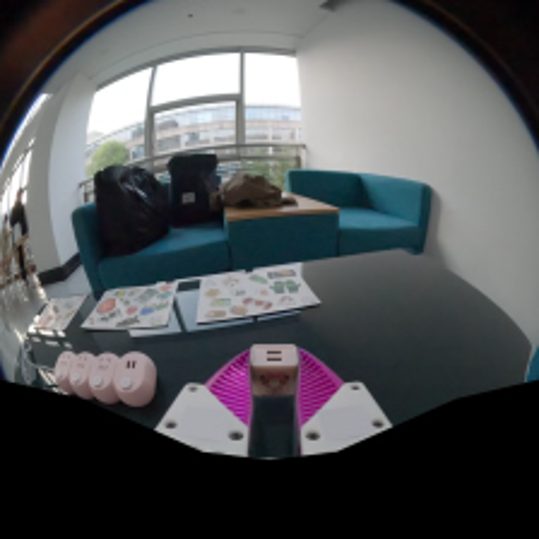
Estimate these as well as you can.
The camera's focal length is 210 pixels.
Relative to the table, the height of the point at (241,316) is 0.000 m.
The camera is 0.213 m above the table.
